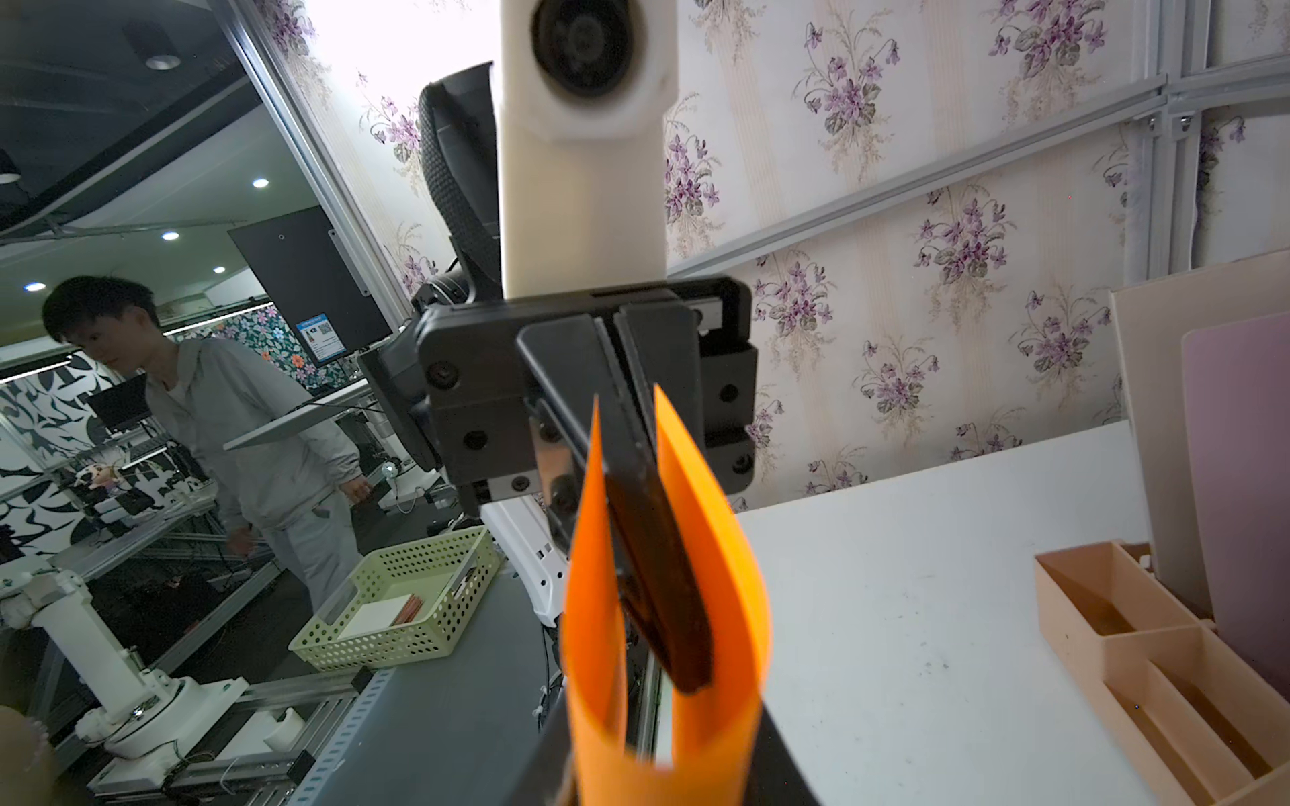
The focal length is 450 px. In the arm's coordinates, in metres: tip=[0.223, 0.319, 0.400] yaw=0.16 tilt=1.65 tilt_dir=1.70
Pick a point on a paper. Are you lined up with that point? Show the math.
Paper: pixel (726, 629)
Going straight down, the gripper lands: below the picture
Error right in the picture ~ 0.019 m
Error up in the picture ~ -0.014 m, ignoring height (the point only appears above the landing spot because of the viewpoint)
Picture right, in the arm's axes = (cos(yaw), sin(yaw)) = (cos(0.16), sin(0.16)) = (0.987, 0.159)
Picture up, in the arm's axes = (-sin(yaw), cos(yaw)) = (-0.159, 0.987)
Move = error right * picture right + error up * picture up = 0.019 * (0.987, 0.159) + (-0.014) * (-0.159, 0.987) = (0.021, -0.011) m
Goal = tip + move = (0.223, 0.319) + (0.021, -0.011) = (0.244, 0.308) m
Distance to move = sqrt(0.021**2 + (-0.011)**2) = 0.024 m
Lined up (within 0.02 m)? 0.024 >= 0.02, so no
